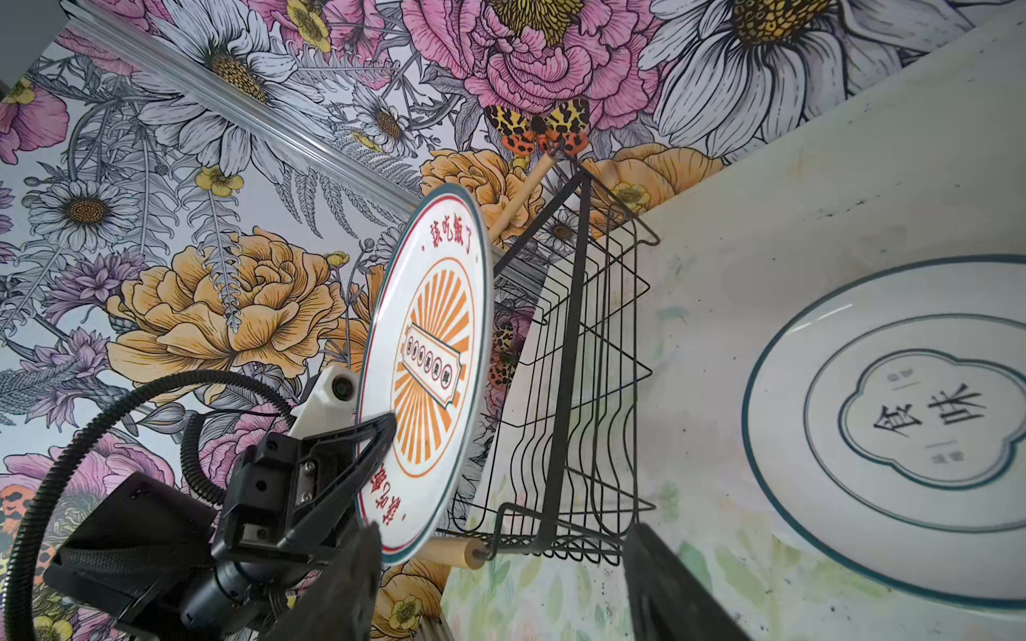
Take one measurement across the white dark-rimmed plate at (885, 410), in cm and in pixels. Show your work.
Real size ~ 18.0 cm
Opposite edges: (884, 272), (884, 582)
Size in the image = 582 - 272 = 310 px
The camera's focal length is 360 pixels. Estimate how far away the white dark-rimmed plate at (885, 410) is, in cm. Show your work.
Distance = focal length * real size / size in the image = 360 * 18.0 / 310 = 20.9 cm
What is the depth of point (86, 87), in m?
0.61
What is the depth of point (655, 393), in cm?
41.6
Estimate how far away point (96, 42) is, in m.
0.62
